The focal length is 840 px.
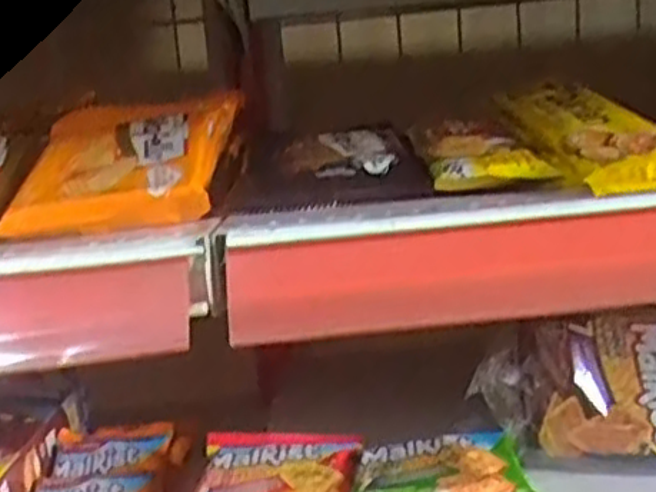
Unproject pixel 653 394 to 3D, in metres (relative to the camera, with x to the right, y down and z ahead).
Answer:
(0.157, 0.071, 0.410)

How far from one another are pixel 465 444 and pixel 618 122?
0.178 m

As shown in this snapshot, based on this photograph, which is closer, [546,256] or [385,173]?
[546,256]

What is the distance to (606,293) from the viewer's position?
33.2 centimetres

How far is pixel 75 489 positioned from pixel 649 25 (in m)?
0.562

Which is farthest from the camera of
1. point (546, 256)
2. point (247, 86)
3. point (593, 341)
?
point (247, 86)

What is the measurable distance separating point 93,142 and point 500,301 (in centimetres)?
24.5

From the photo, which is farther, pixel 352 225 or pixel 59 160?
pixel 59 160

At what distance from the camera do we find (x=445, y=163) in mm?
415

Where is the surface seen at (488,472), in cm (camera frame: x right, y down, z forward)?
(7.5, 10.6, 39.6)

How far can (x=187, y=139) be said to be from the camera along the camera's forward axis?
446 millimetres

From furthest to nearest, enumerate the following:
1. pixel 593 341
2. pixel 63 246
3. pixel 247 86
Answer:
pixel 247 86
pixel 593 341
pixel 63 246

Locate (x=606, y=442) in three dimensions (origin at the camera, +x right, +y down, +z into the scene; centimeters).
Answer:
(13.8, 9.7, 41.9)

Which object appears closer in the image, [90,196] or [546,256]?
[546,256]

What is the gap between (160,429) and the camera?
53.3 cm

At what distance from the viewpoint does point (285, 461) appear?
0.434 meters

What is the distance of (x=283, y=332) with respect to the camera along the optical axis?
331mm

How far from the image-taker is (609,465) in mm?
423

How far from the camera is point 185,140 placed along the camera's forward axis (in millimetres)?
444

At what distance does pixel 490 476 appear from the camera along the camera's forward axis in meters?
0.390

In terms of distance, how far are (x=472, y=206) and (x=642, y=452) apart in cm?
15.9

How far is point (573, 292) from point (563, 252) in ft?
0.053

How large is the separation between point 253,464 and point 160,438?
11.5cm
